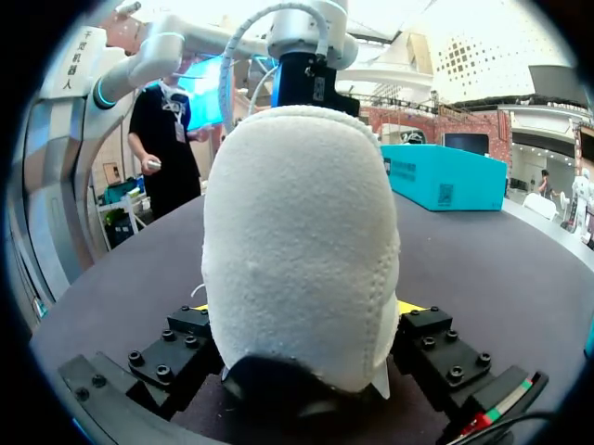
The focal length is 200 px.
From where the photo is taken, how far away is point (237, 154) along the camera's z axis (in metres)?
0.046

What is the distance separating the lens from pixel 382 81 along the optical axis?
4.686m

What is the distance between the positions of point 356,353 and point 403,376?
7.8 cm

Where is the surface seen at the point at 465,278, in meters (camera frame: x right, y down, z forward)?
(0.163, 0.053, 0.154)

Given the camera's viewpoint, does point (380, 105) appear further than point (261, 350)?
Yes

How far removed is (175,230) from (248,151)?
36.1 cm

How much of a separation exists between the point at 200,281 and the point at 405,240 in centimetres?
25.7

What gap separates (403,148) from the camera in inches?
17.62

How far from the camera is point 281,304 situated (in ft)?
0.142

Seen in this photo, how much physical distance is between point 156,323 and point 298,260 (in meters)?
0.163

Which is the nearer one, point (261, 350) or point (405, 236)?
point (261, 350)

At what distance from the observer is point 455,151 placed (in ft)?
1.000

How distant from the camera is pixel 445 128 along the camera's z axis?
467.6 cm

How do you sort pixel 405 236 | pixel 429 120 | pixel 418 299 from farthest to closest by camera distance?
1. pixel 429 120
2. pixel 405 236
3. pixel 418 299

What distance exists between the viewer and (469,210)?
35.9 cm

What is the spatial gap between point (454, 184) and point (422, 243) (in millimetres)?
219

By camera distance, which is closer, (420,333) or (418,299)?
(420,333)

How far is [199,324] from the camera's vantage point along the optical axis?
0.217 ft

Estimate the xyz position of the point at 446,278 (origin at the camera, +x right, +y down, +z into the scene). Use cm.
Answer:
(13.8, 5.2, 16.0)

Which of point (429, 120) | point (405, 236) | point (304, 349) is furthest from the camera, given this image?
point (429, 120)

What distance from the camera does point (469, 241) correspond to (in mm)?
225

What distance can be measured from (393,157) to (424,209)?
0.223 m

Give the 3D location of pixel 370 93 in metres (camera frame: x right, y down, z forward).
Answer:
(1.977, -4.457, 5.125)
